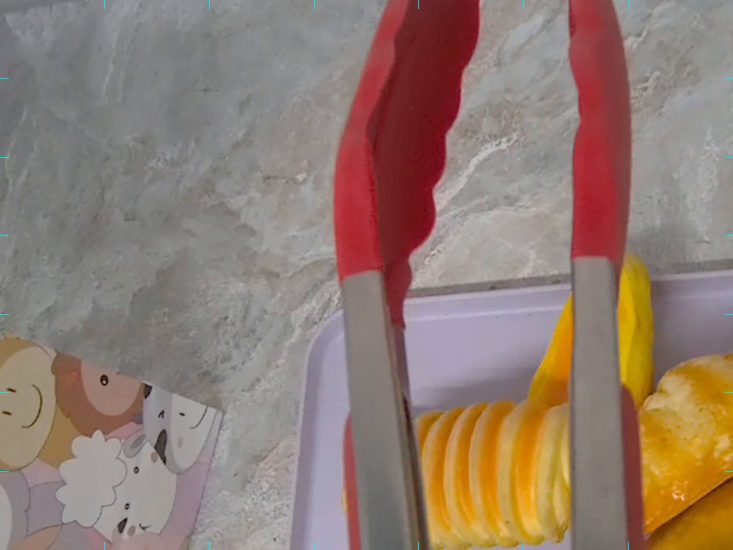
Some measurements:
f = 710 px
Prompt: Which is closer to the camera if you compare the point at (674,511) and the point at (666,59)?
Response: The point at (674,511) and the point at (666,59) differ in depth, and the closer of them is the point at (674,511).

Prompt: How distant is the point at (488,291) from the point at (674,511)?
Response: Measured point to point, the point at (674,511) and the point at (488,291) are 17.2 centimetres apart.

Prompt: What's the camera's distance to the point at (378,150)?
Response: The depth at the point at (378,150) is 12.2 centimetres.

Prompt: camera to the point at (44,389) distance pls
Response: In this image, the depth of the point at (44,389) is roughly 37.3 centimetres.

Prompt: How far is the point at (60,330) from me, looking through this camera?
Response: The distance between the lens and the point at (60,330) is 56.7 centimetres.

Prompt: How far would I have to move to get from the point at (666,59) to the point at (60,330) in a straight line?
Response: Measured point to point, the point at (666,59) and the point at (60,330) are 44.7 centimetres apart.

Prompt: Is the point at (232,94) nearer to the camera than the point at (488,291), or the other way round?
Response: Of the point at (232,94) and the point at (488,291), the one nearer the lens is the point at (488,291).

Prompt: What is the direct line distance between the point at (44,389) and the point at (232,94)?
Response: The 3D distance between the point at (44,389) and the point at (232,94) comes to 27.1 centimetres.

